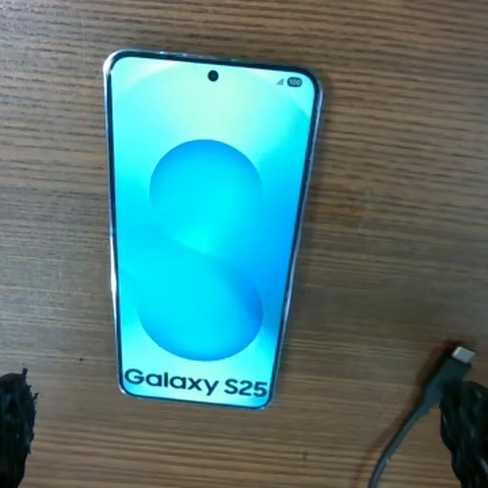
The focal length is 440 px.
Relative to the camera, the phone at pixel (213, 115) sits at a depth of 0.14 meters.
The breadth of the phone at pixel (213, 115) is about 0.07 meters.
